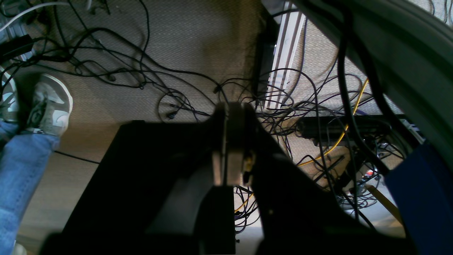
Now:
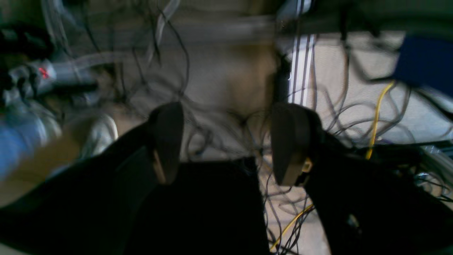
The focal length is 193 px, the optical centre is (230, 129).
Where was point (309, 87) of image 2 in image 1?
[296, 55]
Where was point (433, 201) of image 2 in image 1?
on the gripper
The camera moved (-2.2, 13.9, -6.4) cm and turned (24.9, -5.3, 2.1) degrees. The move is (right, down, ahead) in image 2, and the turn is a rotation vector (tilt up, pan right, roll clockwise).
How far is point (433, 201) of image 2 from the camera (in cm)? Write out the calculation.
In image 1: it moves with the camera, so can't triangulate
Estimated depth ≈ 4.9 cm
